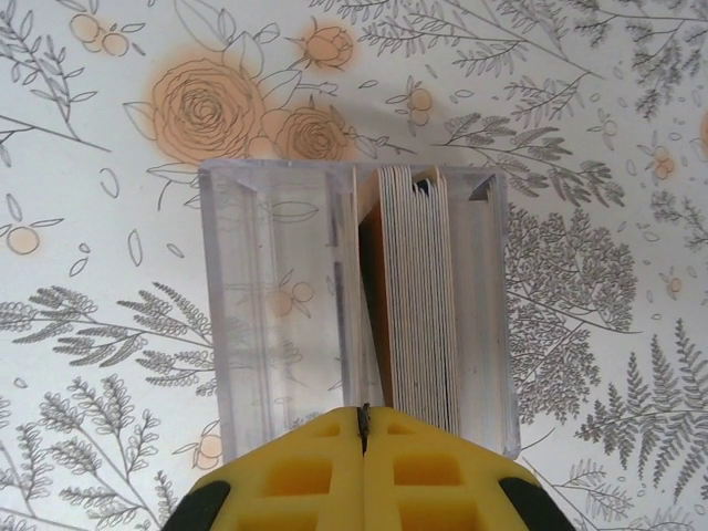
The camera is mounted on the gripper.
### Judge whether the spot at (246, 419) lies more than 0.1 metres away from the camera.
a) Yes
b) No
a) Yes

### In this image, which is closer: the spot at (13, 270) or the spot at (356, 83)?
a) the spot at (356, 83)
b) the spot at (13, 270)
b) the spot at (13, 270)

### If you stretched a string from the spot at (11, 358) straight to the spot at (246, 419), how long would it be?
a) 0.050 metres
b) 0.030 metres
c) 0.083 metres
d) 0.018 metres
c) 0.083 metres

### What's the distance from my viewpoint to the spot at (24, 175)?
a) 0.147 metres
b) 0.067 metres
a) 0.147 metres

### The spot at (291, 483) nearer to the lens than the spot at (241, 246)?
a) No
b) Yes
b) Yes

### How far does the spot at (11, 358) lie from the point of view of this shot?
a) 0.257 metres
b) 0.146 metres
b) 0.146 metres

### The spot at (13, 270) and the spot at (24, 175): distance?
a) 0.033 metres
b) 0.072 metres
a) 0.033 metres

